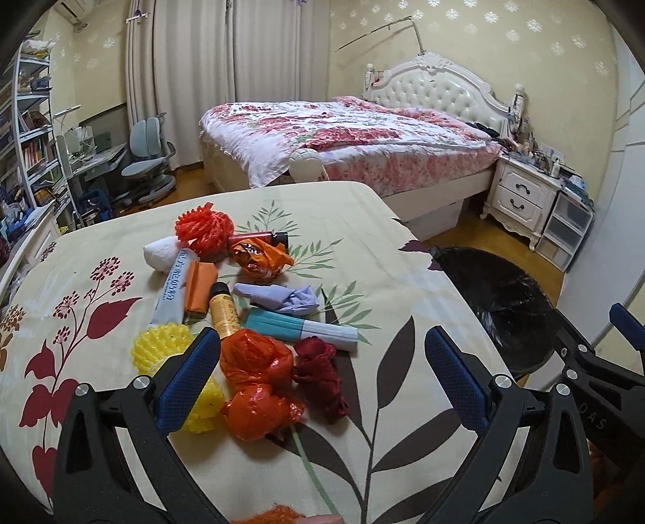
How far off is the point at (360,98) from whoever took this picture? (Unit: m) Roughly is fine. About 2.7m
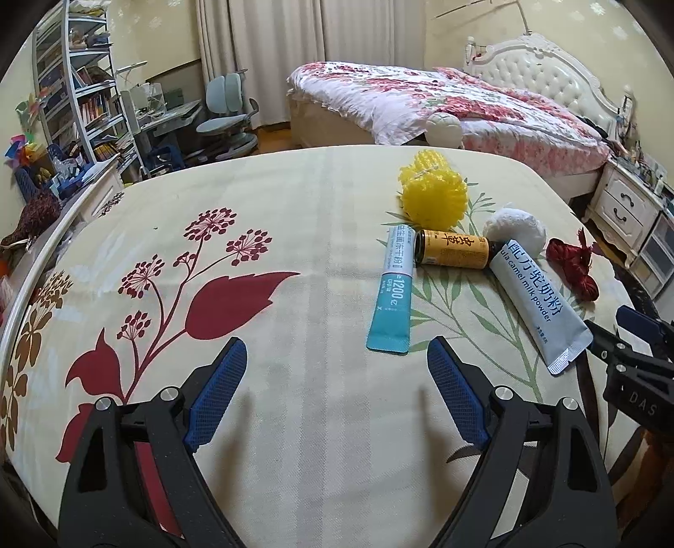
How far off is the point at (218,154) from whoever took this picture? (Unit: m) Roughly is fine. About 2.0m
